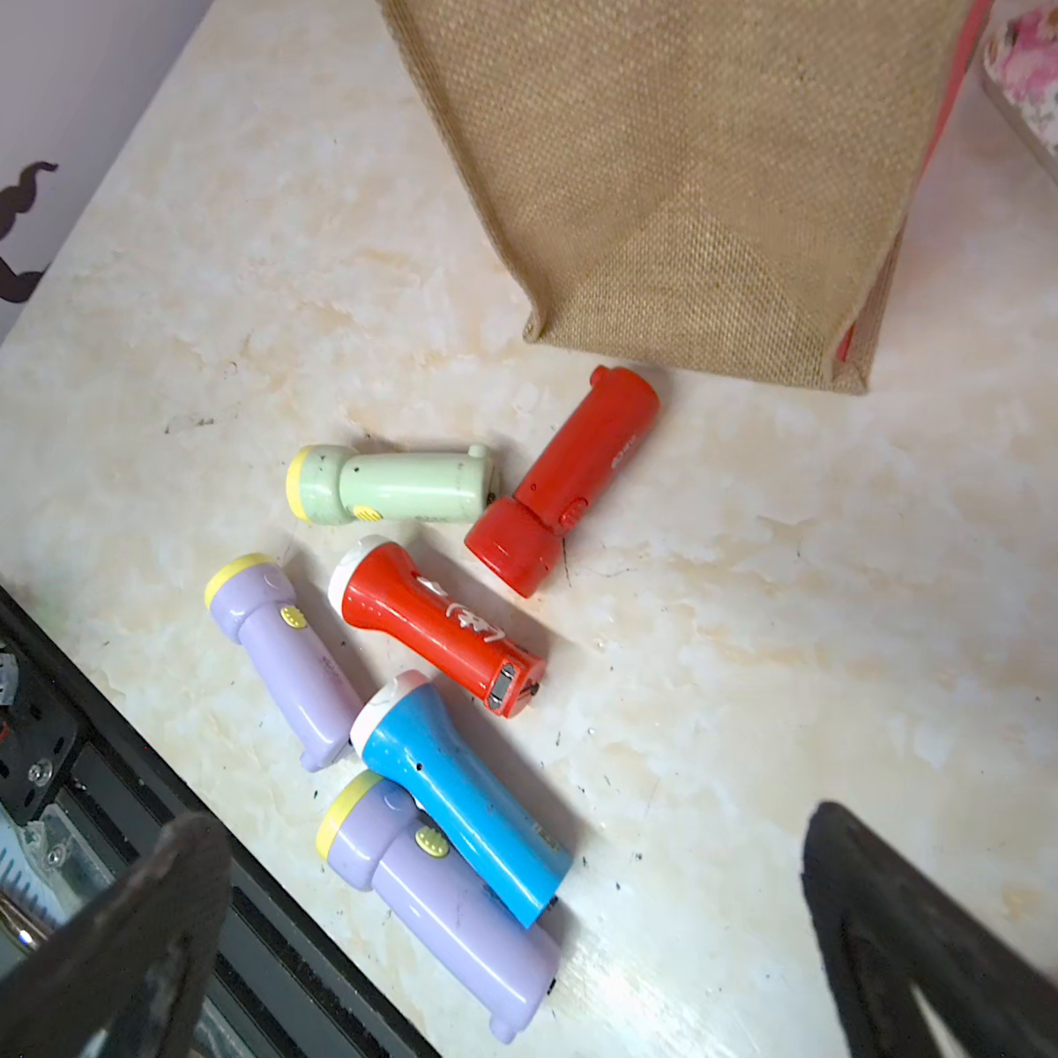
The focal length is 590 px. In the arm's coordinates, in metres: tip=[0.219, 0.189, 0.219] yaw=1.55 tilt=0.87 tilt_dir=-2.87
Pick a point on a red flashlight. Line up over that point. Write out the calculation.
Red flashlight: pixel (515, 538)
Where the gripper would land: (661, 784)
Offset right in the picture ≈ -0.057 m
Offset up in the picture ≈ 0.106 m
Picture right, in the arm's axes = (cos(yaw), sin(yaw)) = (cos(1.55), sin(1.55)) = (0.021, 1.000)
Picture up, in the arm's axes = (-sin(yaw), cos(yaw)) = (-1.000, 0.021)
Move = offset right * picture right + offset up * picture up = -0.057 * (0.021, 1.000) + 0.106 * (-1.000, 0.021) = (-0.107, -0.055) m
New position = tip + move = (0.219, 0.189) + (-0.107, -0.055) = (0.112, 0.134) m
Distance to move = sqrt((-0.107)^2 + (-0.055)^2) = 0.120 m
Lined up before the move (within 0.02 m)? 0.120 >= 0.02, so no
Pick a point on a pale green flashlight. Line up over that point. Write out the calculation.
Pale green flashlight: pixel (345, 487)
Where the gripper would land: (661, 784)
Offset right in the picture ≈ -0.160 m
Offset up in the picture ≈ 0.145 m
Picture right, in the arm's axes = (cos(yaw), sin(yaw)) = (cos(1.55), sin(1.55)) = (0.021, 1.000)
Picture up, in the arm's axes = (-sin(yaw), cos(yaw)) = (-1.000, 0.021)
Move = offset right * picture right + offset up * picture up = -0.160 * (0.021, 1.000) + 0.145 * (-1.000, 0.021) = (-0.148, -0.157) m
New position = tip + move = (0.219, 0.189) + (-0.148, -0.157) = (0.071, 0.032) m
Distance to move = sqrt((-0.148)^2 + (-0.157)^2) = 0.216 m
Lined up before the move (within 0.02 m)? 0.216 >= 0.02, so no
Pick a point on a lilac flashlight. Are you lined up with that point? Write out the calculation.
Lilac flashlight: pixel (386, 850)
Where the gripper would land: (661, 784)
Offset right in the picture ≈ -0.124 m
Offset up in the picture ≈ -0.027 m
Picture right, in the arm's axes = (cos(yaw), sin(yaw)) = (cos(1.55), sin(1.55)) = (0.021, 1.000)
Picture up, in the arm's axes = (-sin(yaw), cos(yaw)) = (-1.000, 0.021)
Move = offset right * picture right + offset up * picture up = -0.124 * (0.021, 1.000) + (-0.027) * (-1.000, 0.021) = (0.024, -0.125) m
New position = tip + move = (0.219, 0.189) + (0.024, -0.125) = (0.243, 0.064) m
Distance to move = sqrt(0.024^2 + (-0.125)^2) = 0.127 m
Lined up (within 0.02 m)? 0.127 >= 0.02, so no
